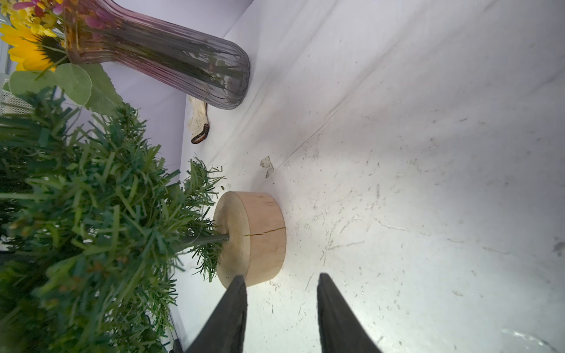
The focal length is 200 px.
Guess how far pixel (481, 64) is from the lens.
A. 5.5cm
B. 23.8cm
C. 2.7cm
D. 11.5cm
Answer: D
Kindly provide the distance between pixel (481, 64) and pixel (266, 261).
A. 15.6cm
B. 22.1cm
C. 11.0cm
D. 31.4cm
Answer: B
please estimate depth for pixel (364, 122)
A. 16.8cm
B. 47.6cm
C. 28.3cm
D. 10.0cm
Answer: A
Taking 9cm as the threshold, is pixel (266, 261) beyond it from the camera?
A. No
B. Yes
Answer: B
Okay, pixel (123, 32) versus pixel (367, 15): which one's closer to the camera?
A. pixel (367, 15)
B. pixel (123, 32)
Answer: A
